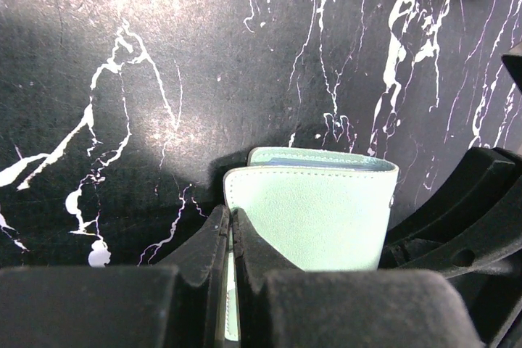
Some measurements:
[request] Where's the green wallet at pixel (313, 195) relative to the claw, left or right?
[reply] right
